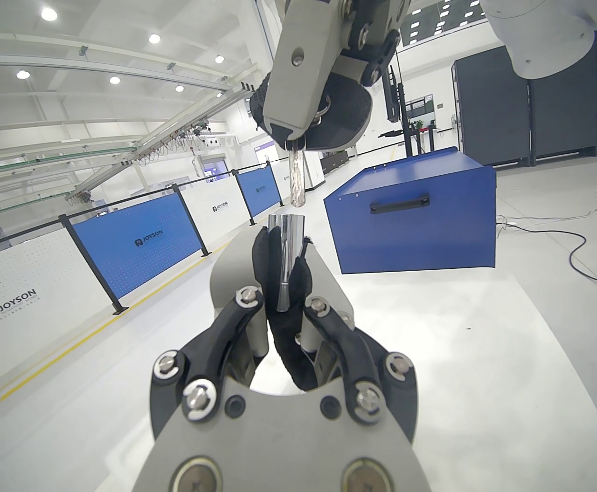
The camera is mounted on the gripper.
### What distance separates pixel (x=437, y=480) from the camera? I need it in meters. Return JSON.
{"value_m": 0.21}

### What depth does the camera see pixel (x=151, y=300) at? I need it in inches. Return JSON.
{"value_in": 105}

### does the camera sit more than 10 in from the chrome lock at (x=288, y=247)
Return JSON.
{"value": false}

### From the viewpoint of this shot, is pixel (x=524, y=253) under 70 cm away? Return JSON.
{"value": false}

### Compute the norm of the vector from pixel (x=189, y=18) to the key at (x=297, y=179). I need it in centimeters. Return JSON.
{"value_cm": 572}

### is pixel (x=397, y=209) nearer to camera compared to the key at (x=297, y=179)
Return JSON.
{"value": false}

